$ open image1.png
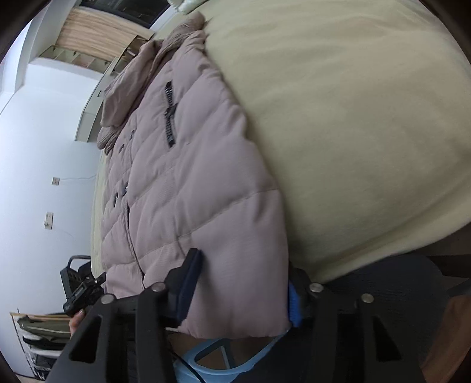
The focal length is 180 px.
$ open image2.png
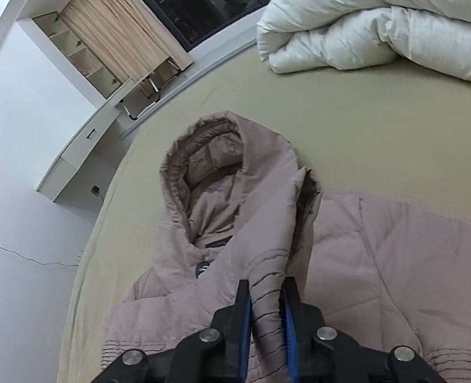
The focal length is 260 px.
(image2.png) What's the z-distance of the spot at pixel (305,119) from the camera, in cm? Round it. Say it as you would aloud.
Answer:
fifty centimetres
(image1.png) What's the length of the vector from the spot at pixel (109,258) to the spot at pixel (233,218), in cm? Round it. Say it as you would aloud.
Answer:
thirty centimetres
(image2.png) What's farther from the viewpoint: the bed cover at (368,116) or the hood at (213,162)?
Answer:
the hood
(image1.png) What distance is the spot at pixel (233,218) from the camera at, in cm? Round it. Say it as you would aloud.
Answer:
ten centimetres
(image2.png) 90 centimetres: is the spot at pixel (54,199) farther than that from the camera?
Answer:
yes
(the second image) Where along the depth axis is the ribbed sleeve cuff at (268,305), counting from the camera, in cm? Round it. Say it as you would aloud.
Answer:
ten centimetres
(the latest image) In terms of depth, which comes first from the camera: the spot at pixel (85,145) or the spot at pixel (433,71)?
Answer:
the spot at pixel (433,71)
